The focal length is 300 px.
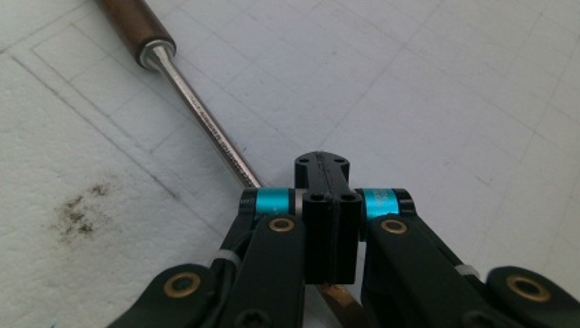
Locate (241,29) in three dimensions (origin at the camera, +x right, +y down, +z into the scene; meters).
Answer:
(-0.023, -0.063, 0.139)

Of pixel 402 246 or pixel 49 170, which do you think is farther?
pixel 49 170

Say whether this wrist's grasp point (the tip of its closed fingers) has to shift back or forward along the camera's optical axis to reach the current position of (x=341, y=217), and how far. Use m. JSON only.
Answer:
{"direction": "back", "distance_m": 0.038}

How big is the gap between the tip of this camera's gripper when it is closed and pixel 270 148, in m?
0.02

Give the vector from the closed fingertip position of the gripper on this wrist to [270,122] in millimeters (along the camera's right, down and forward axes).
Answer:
(-18, -25, 8)

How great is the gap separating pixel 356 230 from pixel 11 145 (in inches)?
4.85

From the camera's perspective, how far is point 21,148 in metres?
0.11

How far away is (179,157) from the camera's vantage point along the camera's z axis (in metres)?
0.11

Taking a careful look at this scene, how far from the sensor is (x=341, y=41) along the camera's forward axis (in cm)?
14.3

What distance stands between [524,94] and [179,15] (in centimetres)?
16.9

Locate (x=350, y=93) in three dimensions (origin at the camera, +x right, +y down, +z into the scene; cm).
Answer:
(2.7, -3.1, 13.1)

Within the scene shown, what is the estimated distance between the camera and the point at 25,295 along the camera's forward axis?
0.09 m

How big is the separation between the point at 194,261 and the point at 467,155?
11.6 centimetres

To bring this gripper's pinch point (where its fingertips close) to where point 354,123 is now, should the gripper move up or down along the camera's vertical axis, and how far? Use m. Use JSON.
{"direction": "up", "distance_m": 0.025}

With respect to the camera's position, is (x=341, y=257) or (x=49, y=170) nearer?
(x=341, y=257)

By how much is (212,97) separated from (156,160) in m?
0.03

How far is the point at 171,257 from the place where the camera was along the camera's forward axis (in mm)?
98

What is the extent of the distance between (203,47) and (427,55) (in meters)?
0.11

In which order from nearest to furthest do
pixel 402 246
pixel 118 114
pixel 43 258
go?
pixel 402 246 → pixel 43 258 → pixel 118 114

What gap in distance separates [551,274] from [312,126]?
106 millimetres

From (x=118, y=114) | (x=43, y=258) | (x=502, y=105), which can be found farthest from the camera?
(x=502, y=105)

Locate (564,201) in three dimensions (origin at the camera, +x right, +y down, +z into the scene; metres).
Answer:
(0.114, 0.016, 0.123)

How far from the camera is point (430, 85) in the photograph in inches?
5.46

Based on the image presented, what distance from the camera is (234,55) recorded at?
0.13 m

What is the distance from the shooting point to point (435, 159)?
12.4cm

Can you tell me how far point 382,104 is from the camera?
13.1 cm

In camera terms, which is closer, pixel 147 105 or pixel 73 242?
pixel 73 242
